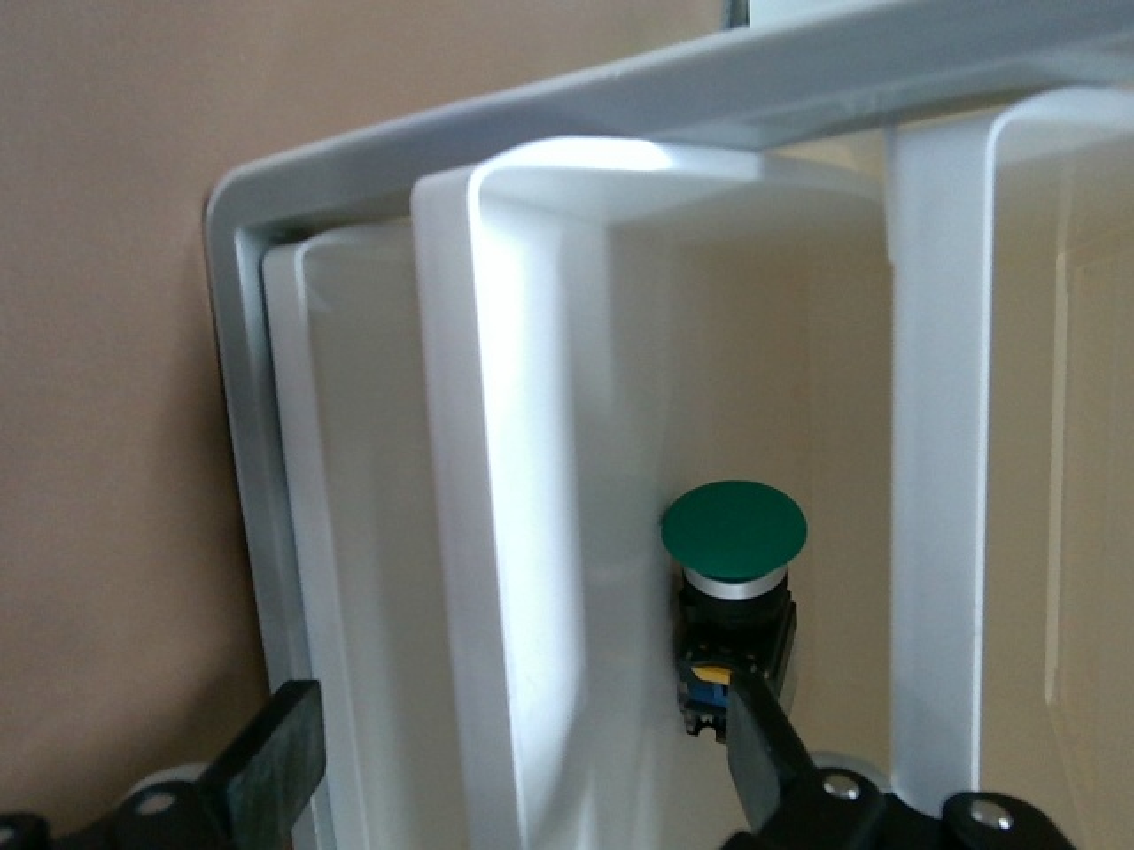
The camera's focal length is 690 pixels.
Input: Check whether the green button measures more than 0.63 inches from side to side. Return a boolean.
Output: True
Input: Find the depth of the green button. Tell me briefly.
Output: Roughly 7.4 inches.
